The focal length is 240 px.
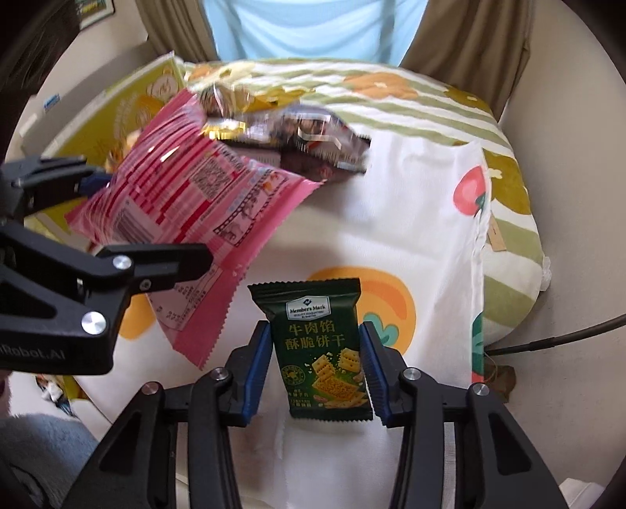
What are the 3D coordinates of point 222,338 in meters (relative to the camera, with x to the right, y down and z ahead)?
(-0.064, 0.051, 0.157)

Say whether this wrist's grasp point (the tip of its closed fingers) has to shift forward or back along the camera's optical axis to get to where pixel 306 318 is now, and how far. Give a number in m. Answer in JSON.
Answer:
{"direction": "back", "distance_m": 0.027}

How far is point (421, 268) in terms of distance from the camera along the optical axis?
17.4cm

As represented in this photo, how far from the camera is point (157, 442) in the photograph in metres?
0.042

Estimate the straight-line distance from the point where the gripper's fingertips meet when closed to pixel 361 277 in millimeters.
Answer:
64

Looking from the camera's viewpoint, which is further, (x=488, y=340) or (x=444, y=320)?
(x=488, y=340)

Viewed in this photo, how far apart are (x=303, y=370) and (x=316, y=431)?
0.168 feet

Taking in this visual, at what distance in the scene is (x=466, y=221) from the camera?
0.176 metres

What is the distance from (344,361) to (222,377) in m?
0.057

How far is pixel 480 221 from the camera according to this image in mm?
150

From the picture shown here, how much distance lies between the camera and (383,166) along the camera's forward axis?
22.7cm

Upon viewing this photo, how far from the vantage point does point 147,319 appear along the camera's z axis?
0.166 m

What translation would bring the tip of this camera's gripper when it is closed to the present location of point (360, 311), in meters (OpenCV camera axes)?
(0.032, -0.006, 0.035)

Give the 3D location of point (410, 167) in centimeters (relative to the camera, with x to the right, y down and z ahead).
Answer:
(10.3, -10.5, 22.4)

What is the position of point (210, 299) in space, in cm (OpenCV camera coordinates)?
(-4.5, 1.4, 9.9)

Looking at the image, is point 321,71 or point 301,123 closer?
point 301,123

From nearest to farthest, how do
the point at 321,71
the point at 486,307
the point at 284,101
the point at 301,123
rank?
the point at 301,123, the point at 486,307, the point at 284,101, the point at 321,71

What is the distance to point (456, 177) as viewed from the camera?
0.208 meters

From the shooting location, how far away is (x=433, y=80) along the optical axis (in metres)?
0.734

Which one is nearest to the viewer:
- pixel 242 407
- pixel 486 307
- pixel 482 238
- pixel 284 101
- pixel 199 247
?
pixel 242 407

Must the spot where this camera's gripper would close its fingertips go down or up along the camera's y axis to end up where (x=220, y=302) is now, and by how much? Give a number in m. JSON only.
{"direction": "up", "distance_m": 0.021}

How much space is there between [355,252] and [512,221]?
0.443 m

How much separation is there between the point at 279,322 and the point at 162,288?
0.171ft

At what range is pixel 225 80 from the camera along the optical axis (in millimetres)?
773

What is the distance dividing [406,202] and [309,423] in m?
0.193

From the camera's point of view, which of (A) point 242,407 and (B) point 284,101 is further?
(B) point 284,101

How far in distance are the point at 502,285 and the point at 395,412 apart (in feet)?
1.419
